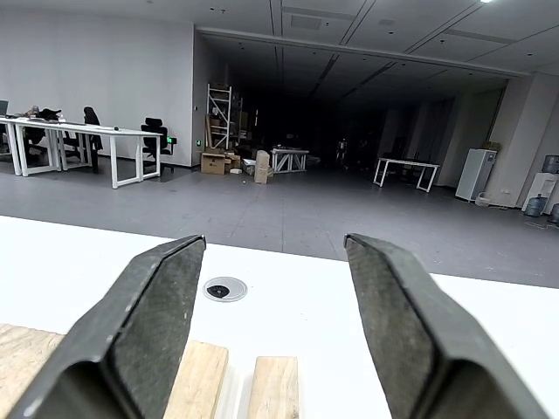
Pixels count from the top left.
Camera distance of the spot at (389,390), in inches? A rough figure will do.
3 inches
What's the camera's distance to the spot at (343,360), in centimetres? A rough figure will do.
26 centimetres
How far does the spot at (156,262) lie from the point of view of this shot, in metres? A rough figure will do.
0.07 metres
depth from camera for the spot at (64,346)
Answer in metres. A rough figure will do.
0.05 metres
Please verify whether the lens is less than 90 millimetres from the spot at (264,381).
no
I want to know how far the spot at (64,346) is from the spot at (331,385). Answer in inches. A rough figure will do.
9 inches
